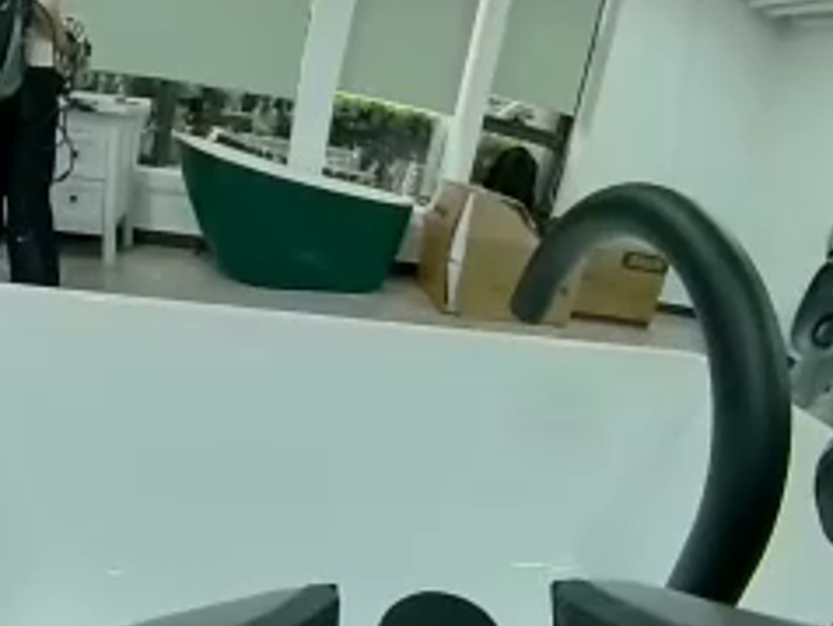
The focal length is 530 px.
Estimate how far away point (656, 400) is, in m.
0.958
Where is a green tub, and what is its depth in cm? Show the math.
Location: (295, 232)
Edges: (191, 200), (392, 259)
Apparent size = √((392 - 191)² + (259 - 200)²) = 209 px
True size ≈ 100.7 cm
Depth = focal length × true size / apparent size = 530 × 100.7 / 209 = 255.4 cm
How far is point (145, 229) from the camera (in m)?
2.674
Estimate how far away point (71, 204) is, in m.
2.145
